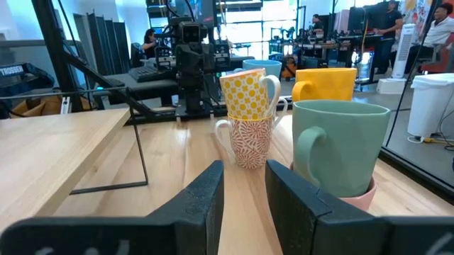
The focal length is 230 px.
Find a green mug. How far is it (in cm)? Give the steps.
Pixel: (339, 127)
Opposite edges: (293, 146), (379, 151)
Span in the image = sqrt((379 - 293)^2 + (151 - 146)^2) = 86 px
Real span ≈ 8.2 cm
Distance from the camera = focal length * real span / span in the image = 230 * 8.2 / 86 = 21.9 cm
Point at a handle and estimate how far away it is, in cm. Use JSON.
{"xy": [314, 134], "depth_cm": 21.7}
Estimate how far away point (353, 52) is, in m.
4.410
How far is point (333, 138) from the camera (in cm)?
21.9
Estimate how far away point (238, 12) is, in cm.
450.5
